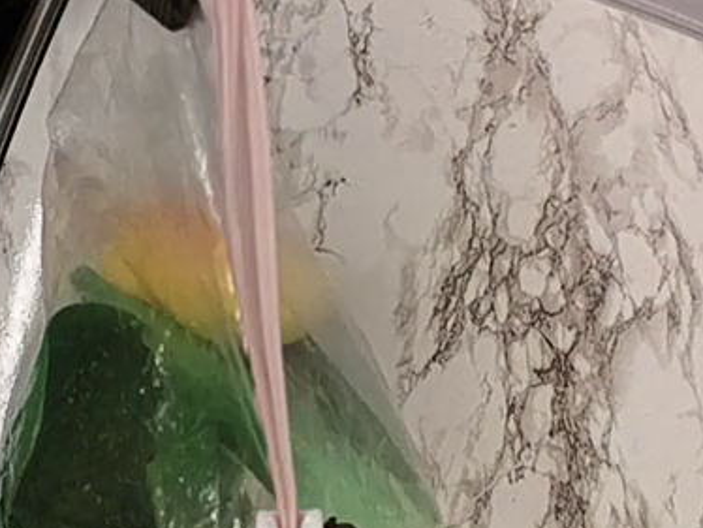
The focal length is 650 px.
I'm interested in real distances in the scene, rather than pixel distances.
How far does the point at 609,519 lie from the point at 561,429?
2.89 inches

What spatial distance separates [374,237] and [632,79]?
0.987ft

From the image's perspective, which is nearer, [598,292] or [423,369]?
[423,369]

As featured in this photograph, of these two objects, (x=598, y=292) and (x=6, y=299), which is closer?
(x=6, y=299)

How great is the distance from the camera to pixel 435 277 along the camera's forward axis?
42.0cm

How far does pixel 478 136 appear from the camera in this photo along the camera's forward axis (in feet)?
1.53

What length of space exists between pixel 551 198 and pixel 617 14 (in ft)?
0.78

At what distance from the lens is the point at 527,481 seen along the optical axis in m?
0.39

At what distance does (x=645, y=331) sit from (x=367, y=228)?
220 mm

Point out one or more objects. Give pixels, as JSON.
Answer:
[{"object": "yellow fruit", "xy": [177, 269]}]

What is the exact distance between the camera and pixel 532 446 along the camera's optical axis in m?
0.40

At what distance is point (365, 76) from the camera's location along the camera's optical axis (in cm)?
46.3

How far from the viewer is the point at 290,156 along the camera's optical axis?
42.6 centimetres

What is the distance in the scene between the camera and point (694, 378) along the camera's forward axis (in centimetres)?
44.1

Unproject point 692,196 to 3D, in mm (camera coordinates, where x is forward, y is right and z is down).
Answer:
(501, 292, -54)

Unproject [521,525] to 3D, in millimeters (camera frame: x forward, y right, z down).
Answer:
(377, 109, 163)

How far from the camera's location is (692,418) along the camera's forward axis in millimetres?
430
